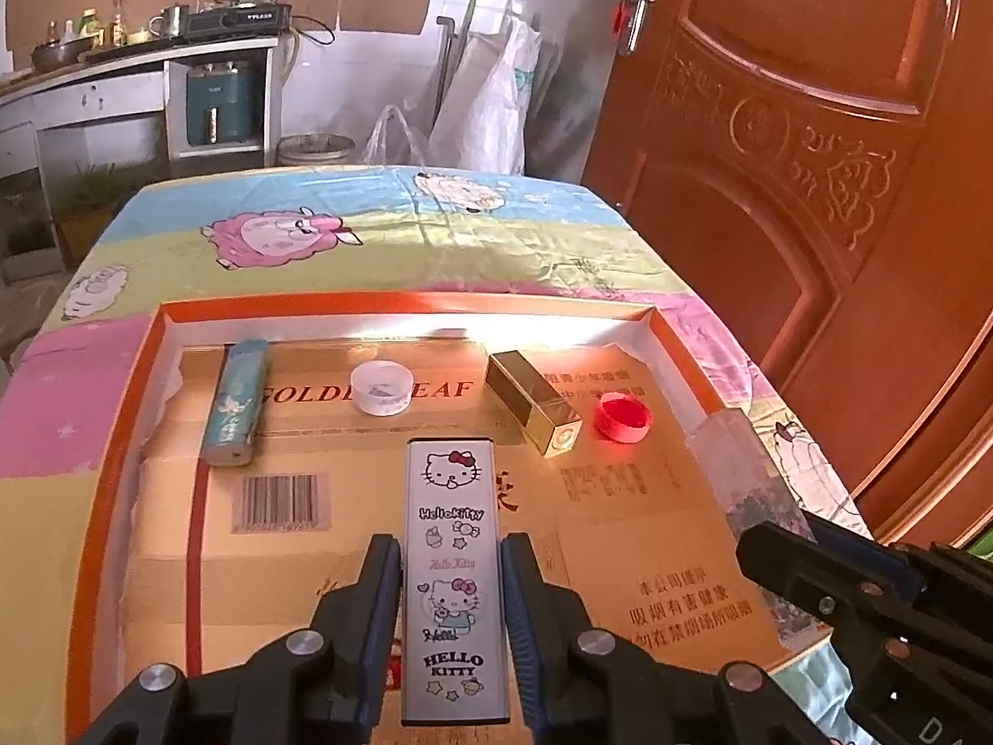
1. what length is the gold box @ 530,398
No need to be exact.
6 centimetres.
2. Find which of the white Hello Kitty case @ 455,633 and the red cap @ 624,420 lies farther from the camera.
The red cap.
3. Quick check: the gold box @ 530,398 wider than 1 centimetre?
Yes.
